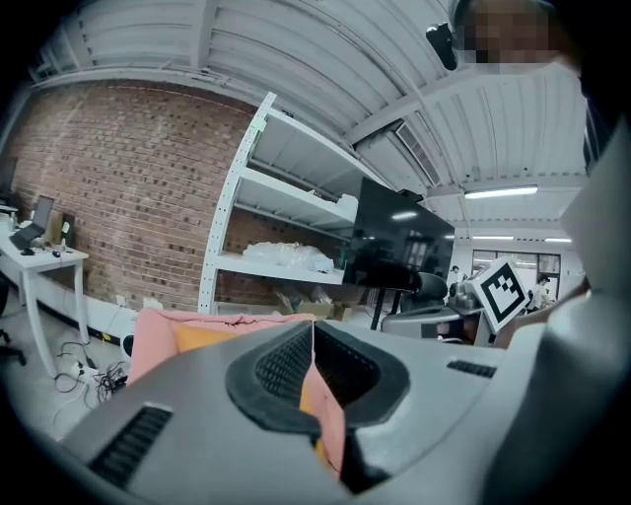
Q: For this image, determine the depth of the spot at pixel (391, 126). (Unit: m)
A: 1.313 m
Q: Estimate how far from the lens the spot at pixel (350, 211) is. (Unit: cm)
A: 105.1 cm
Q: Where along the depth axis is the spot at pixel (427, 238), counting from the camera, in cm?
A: 110.6 cm
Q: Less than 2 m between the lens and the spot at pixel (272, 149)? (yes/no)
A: yes
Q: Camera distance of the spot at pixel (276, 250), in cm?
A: 76.4 cm
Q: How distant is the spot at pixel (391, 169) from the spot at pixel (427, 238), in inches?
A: 53.3 in
